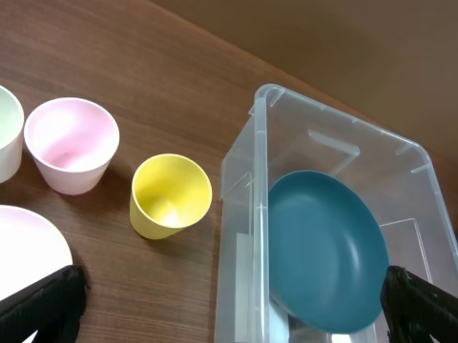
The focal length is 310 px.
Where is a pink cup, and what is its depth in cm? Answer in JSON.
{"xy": [72, 136], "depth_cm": 32.7}
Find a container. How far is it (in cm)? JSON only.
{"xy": [299, 134], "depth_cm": 39.9}
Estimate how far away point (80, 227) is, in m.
0.320
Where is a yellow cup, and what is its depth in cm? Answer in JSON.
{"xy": [172, 186], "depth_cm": 34.9}
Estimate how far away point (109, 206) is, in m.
0.343
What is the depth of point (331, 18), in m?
0.498
